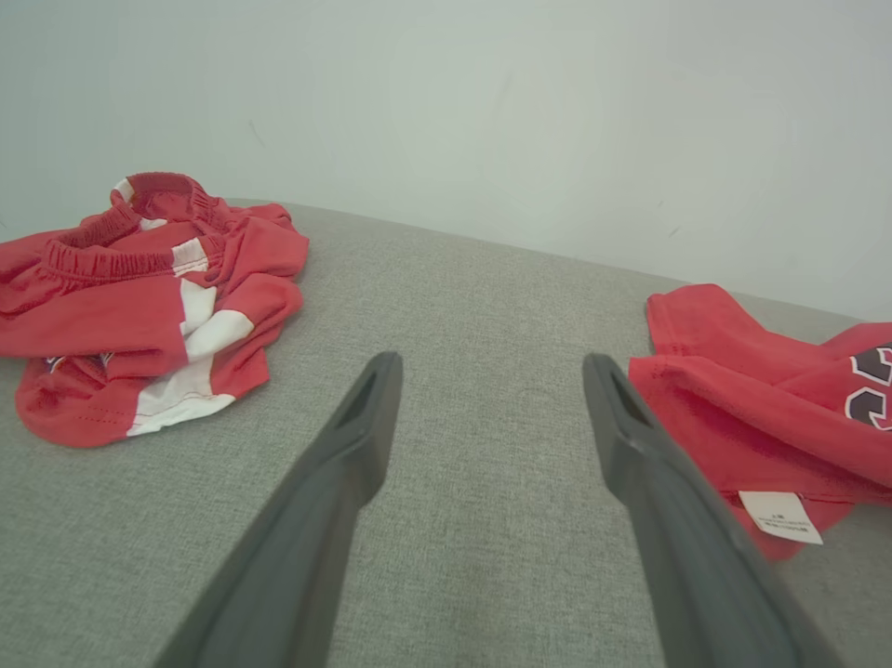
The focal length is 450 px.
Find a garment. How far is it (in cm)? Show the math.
Pixel: (142, 300)
Opposite edges: (12, 356), (307, 242)
Size in pixels = sqrt((307 - 12)^2 + (356 - 242)^2) = 316 px
Real size: about 18.0 cm
Distance = focal length * real size / size in pixels = 450 * 18.0 / 316 = 25.6 cm
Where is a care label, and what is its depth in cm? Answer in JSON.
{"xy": [775, 509], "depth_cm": 20.3}
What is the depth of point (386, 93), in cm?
55.0
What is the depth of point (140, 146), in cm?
59.8
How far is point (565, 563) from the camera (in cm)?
18.6
